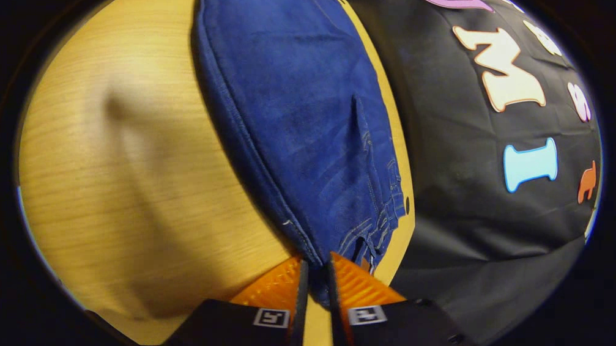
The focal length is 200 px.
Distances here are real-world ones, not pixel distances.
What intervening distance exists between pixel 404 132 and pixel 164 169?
2.163ft

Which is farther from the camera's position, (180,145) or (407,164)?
(407,164)

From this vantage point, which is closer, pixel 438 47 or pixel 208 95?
pixel 208 95

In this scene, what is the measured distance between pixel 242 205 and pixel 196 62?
9.1 cm

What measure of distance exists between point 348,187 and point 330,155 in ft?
0.130

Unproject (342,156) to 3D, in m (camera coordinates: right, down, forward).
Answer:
(0.031, -0.017, 0.173)

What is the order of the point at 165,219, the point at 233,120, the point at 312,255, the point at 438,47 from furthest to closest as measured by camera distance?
the point at 438,47
the point at 312,255
the point at 233,120
the point at 165,219

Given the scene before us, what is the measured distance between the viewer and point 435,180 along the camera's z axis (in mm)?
563

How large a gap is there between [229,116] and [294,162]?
0.053 m

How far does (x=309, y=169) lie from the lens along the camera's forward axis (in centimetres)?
13.3

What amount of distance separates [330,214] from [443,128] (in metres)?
0.570

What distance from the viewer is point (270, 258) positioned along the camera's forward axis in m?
0.106

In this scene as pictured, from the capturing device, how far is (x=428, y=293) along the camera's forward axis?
0.509m

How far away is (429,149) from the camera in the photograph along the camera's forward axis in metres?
0.544

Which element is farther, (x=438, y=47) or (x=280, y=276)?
(x=438, y=47)

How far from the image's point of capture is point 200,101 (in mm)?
79

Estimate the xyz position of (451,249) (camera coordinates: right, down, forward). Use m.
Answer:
(0.596, 0.366, 0.591)

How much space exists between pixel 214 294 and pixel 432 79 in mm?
712

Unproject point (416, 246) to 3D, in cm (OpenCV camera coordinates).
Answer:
(45.6, 35.2, 68.0)

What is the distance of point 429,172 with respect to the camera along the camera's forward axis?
0.570m

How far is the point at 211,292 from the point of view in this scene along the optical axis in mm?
72

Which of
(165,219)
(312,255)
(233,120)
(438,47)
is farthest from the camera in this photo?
(438,47)

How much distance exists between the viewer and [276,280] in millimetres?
91
